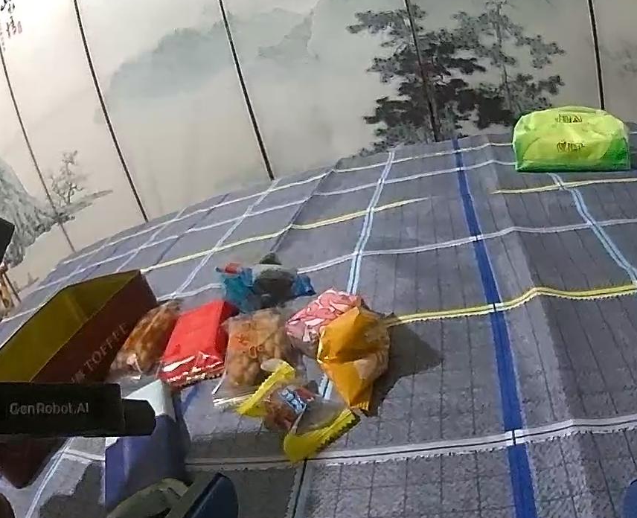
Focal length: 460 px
Say how far the spot at (216, 28) is from the spot at (111, 442). Report lengths in cm. Roughly is fine. Leave out the unit.
123
Please tell me whether the spot at (524, 391) or the spot at (111, 442) is farther from the camera.
spot at (111, 442)
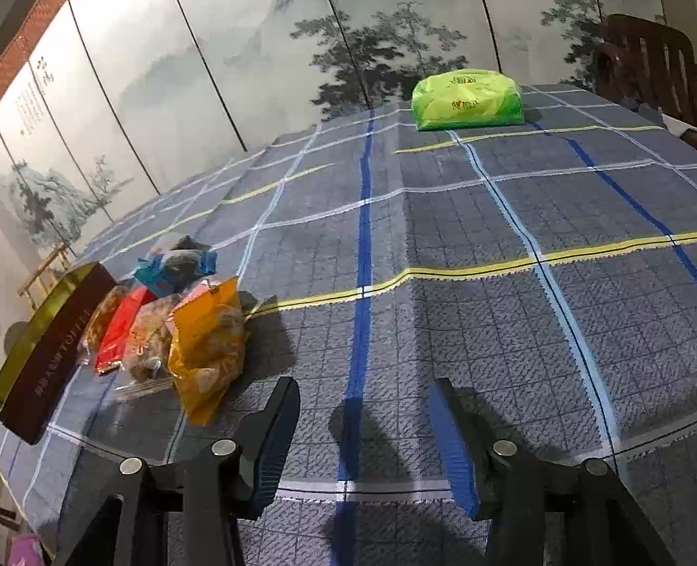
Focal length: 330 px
Say how far the spot at (119, 291) is from the spot at (342, 471). Report lengths in cm. Roughly is fine. Leave out the unit.
32
Please tell me whether the spot at (218, 402) or the spot at (119, 291) is farther from the camera.
spot at (119, 291)
